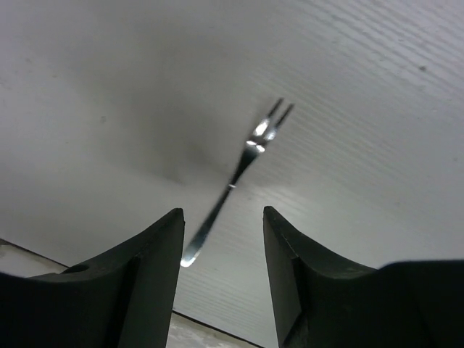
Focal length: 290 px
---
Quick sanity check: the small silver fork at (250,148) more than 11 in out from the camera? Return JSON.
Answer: {"answer": false}
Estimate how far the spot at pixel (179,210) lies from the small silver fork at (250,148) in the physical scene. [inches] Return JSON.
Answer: {"answer_in": 2.0}
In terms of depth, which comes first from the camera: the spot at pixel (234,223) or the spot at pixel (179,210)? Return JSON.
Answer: {"answer": "spot at pixel (179,210)"}
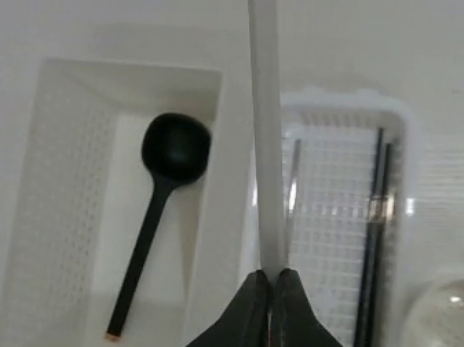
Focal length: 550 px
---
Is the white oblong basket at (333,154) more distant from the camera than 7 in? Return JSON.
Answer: {"answer": true}
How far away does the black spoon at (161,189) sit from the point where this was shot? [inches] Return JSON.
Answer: {"answer_in": 14.5}
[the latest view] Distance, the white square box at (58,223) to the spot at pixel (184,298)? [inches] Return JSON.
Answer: {"answer_in": 3.9}
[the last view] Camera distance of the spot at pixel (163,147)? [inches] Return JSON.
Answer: {"answer_in": 14.3}
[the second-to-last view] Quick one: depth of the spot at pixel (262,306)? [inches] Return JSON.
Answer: {"answer_in": 8.2}
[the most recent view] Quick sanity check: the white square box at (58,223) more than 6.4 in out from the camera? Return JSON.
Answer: {"answer": true}
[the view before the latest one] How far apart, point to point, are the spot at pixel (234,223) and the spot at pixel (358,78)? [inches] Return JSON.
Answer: {"answer_in": 4.1}
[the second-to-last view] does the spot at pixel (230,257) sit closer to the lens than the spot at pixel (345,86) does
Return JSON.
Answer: {"answer": false}
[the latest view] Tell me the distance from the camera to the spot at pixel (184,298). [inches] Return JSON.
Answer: {"answer_in": 15.5}
